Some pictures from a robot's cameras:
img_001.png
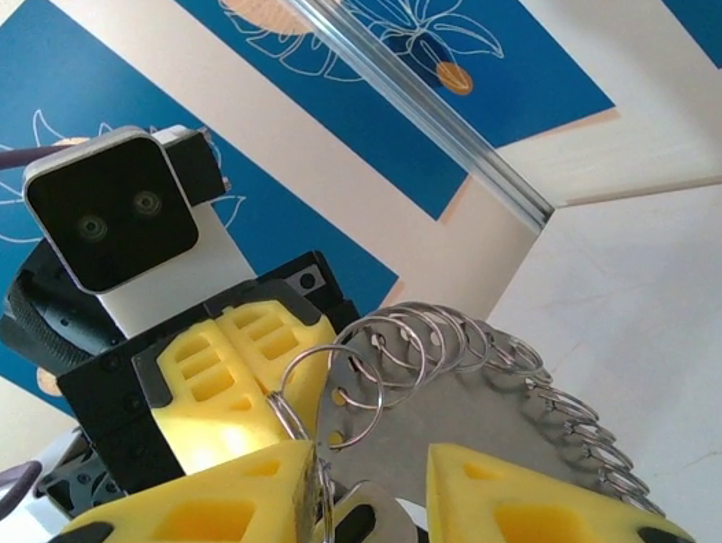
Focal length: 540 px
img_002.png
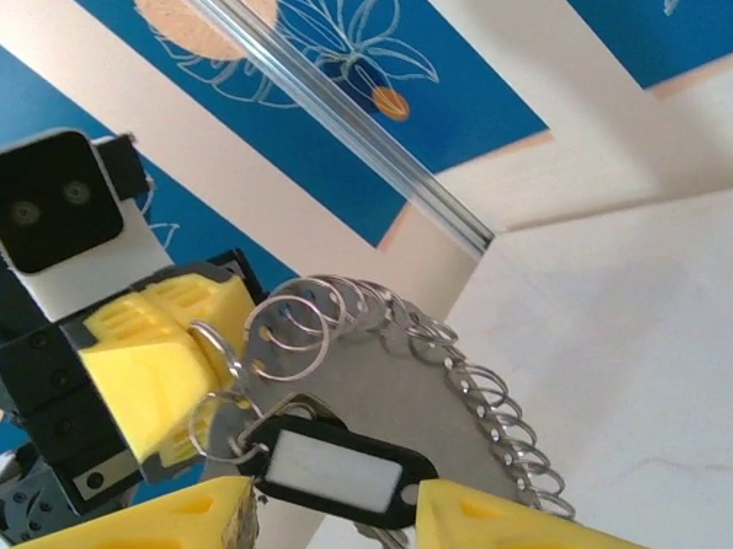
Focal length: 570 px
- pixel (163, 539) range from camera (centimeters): 6.8
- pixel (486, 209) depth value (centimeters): 90.6
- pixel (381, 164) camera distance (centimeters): 89.5
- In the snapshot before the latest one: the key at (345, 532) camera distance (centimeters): 10.4
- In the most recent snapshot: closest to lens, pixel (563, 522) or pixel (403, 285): pixel (563, 522)
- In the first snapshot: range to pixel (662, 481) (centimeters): 43.1
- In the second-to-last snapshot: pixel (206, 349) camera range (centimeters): 14.8
